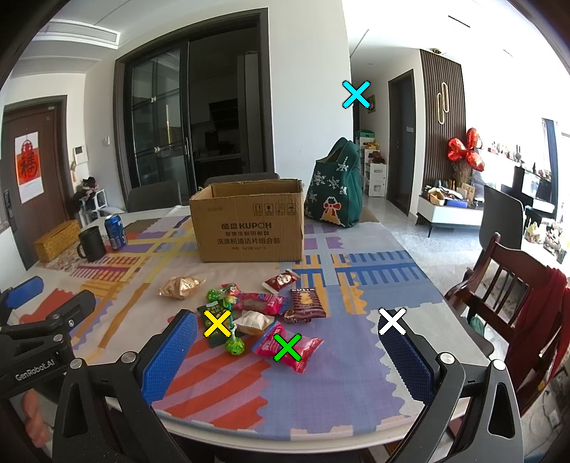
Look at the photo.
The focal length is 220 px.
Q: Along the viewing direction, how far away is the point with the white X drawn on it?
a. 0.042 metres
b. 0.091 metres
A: b.
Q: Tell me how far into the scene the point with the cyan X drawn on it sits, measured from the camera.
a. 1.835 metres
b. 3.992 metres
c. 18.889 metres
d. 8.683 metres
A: b.
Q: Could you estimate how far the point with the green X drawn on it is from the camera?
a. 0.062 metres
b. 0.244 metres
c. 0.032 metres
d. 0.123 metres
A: b.
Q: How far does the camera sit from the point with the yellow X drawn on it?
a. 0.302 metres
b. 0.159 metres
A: a.
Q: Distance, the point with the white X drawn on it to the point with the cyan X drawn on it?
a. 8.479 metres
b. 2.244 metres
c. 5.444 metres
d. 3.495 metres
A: c.
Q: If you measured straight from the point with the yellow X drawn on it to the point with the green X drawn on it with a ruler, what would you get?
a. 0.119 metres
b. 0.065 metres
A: a.
